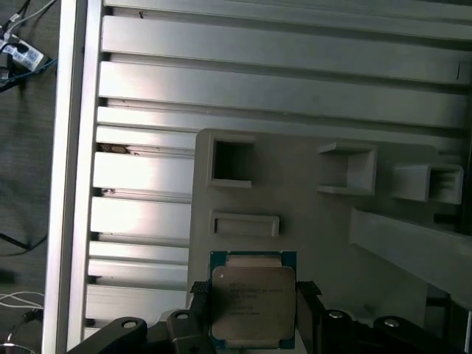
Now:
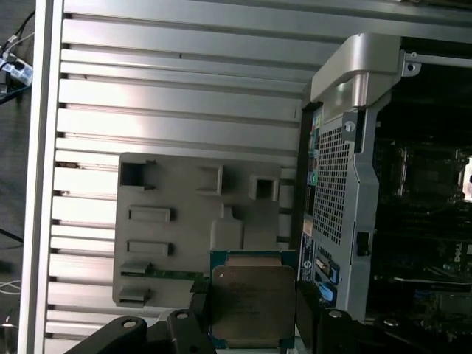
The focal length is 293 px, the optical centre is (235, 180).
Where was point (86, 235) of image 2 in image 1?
[142, 257]
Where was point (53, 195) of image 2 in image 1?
[92, 194]
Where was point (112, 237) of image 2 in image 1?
[184, 259]
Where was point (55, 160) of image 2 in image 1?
[96, 140]
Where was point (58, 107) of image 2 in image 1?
[100, 59]
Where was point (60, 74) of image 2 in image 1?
[104, 8]
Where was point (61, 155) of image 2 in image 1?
[104, 133]
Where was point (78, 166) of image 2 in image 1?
[128, 150]
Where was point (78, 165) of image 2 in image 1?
[129, 149]
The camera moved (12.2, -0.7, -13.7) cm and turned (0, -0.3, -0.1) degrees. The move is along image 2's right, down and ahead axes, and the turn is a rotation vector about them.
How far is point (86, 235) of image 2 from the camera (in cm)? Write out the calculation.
In image 1: (142, 257)
Lens distortion: small
Without the rotation = (142, 257) rotated by (0, 0.3, 0.1) degrees = (144, 257)
Parallax in x = 144 - 86 = 58 px
Pixels from centre = 144 - 235 = -91 px
Depth = (focal length * move right - pixels from centre * move ahead) / parallax = (293 * 12.2 - (-91) * (-13.7)) / 58 = (3574.6 - 1246.7) / 58 = 2327.9 / 58 = 40.1 cm
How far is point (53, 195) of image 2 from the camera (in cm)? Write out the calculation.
In image 1: (92, 194)
Lens distortion: small
Without the rotation = (92, 194) rotated by (0, 0.3, 0.1) degrees = (94, 194)
Parallax in x = 94 - 53 = 41 px
Pixels from centre = 94 - 235 = -141 px
Depth = (focal length * move right - pixels from centre * move ahead) / parallax = (293 * 12.2 - (-141) * (-13.7)) / 41 = (3574.6 - 1931.7) / 41 = 1642.9 / 41 = 40.1 cm
